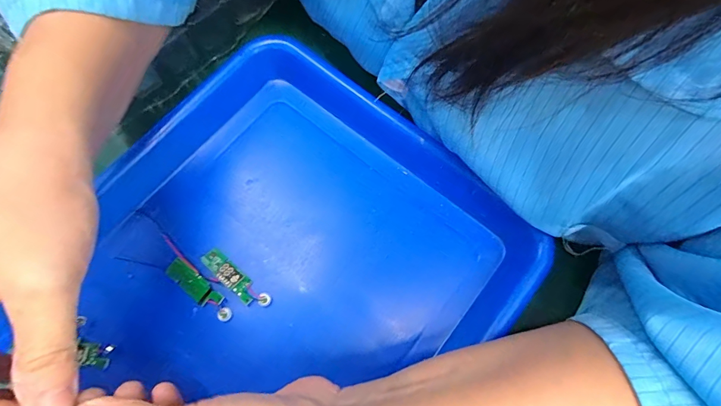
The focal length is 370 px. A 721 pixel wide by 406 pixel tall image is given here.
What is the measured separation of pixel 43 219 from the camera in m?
0.141

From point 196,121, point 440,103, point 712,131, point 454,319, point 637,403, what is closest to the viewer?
point 712,131

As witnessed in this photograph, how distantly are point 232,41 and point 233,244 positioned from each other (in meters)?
0.164

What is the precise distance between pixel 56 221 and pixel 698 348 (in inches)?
10.08

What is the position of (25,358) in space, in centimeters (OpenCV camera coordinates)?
(-12.3, 5.7, 13.8)

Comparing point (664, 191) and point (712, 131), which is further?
point (664, 191)

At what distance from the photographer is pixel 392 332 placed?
0.237 m

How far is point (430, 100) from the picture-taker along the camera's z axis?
0.680ft

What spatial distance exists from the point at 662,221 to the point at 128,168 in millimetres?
292

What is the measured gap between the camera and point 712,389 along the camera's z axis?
140 millimetres

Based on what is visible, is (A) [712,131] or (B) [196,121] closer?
(A) [712,131]

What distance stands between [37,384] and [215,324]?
9.4cm

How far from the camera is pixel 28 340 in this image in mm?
138

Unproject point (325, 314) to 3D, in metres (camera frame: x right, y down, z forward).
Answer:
(-0.023, 0.072, 0.242)

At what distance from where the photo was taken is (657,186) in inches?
6.01

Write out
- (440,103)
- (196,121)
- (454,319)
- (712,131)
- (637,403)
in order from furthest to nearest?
(196,121), (454,319), (440,103), (637,403), (712,131)

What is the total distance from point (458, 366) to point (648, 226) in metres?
0.109

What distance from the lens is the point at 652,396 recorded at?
149 millimetres

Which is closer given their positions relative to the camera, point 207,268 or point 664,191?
point 664,191

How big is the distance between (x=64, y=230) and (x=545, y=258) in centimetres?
23.5

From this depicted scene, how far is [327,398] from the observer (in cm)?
15.5

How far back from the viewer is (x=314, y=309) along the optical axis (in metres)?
0.242

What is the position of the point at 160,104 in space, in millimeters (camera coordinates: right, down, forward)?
(-149, -73, 278)
